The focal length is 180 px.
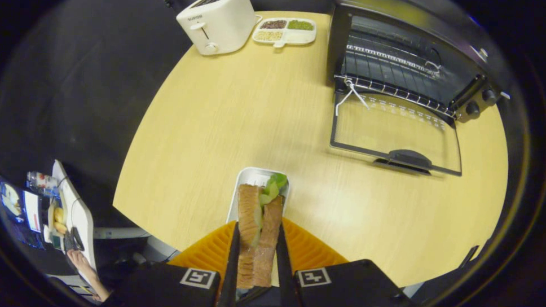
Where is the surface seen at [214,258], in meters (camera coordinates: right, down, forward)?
(-0.032, 0.069, 0.083)

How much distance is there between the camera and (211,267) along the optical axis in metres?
0.073

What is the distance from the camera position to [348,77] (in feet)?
0.880

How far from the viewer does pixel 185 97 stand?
0.363 meters

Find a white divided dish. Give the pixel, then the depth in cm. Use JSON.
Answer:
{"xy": [286, 30], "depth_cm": 37.8}

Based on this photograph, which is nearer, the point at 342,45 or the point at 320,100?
the point at 342,45

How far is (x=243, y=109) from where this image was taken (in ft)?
1.082

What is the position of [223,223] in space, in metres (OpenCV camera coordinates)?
(-0.073, 0.122, 0.248)

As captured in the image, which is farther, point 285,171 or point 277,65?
point 277,65

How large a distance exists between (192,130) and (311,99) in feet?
0.772

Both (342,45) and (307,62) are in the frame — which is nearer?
(342,45)

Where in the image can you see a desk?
(76,215)

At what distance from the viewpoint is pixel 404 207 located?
228mm

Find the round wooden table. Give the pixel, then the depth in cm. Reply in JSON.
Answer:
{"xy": [243, 114], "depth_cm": 32.5}

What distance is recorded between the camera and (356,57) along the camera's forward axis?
282 millimetres

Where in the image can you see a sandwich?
(259,229)

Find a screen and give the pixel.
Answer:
[20, 207]

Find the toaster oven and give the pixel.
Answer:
(401,52)

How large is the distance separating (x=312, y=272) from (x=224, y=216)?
0.214 m

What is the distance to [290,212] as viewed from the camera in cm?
24.8

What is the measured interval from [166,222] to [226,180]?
0.469 ft

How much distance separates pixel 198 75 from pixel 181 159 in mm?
258

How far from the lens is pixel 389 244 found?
207 millimetres
